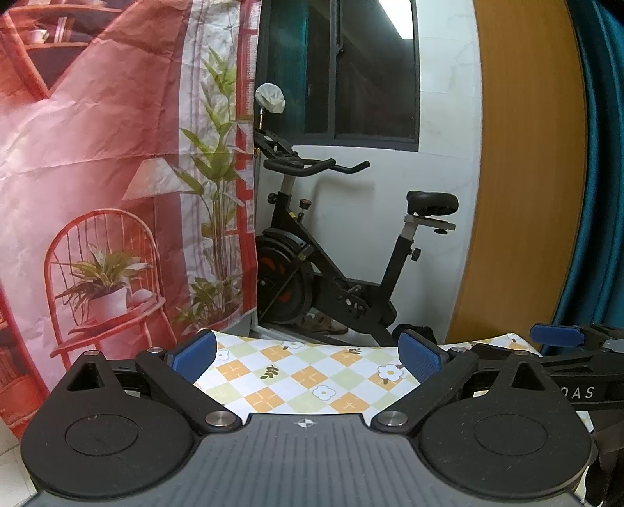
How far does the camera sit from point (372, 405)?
About 19.1 inches.

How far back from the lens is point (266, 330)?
About 58.1 inches.

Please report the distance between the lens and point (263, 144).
About 46.6 inches.

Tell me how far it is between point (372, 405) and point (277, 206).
About 40.0 inches.

